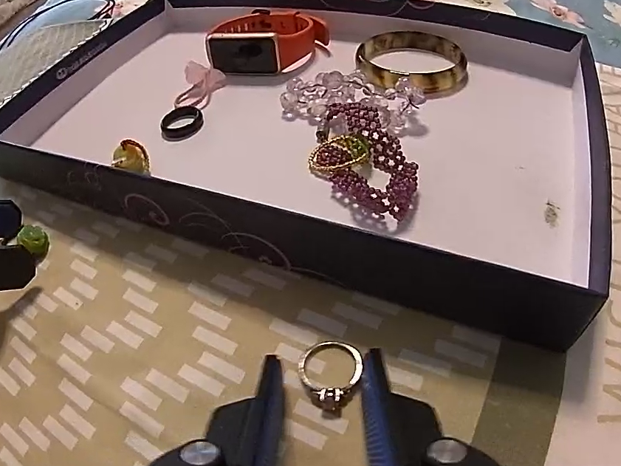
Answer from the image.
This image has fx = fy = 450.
Question: What's the spatial distance between the orange smartwatch at (253, 45) and the small stone at (332, 397) (m)? Just the number.
Answer: 0.190

Question: How wide does the hand have to open to take the small stone (m)? Just the number.
Answer: 0.020

Question: Now determine: the tray or the orange smartwatch, which is farther from the camera?
Answer: orange smartwatch

Question: What's the distance from my viewpoint to the small stone (m)? Just the number.
Answer: 0.122

